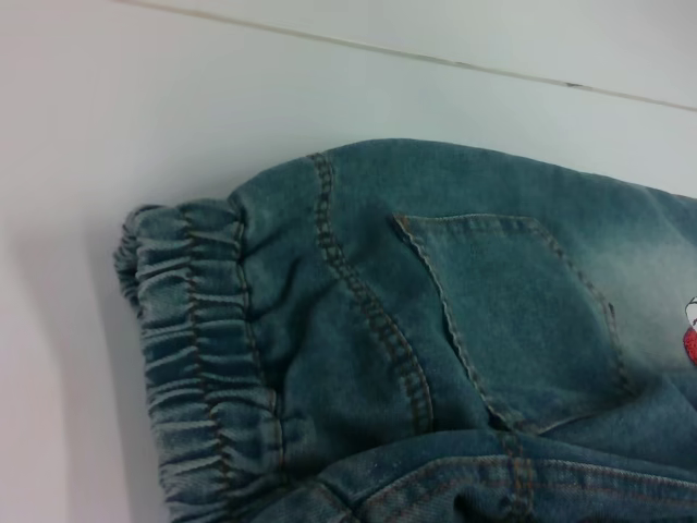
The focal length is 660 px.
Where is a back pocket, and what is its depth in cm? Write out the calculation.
Position in the image: (530, 326)
Endpoints: (481, 214), (573, 419)
Apparent span = sqrt((573 - 481)^2 + (419 - 214)^2) = 225 px
Actual span: about 11.1 cm
Distance = focal length * actual span / apparent span = 660 * 11.1 / 225 = 32.6 cm
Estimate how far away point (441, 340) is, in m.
0.282
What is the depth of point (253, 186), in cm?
25.7
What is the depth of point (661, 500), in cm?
28.1
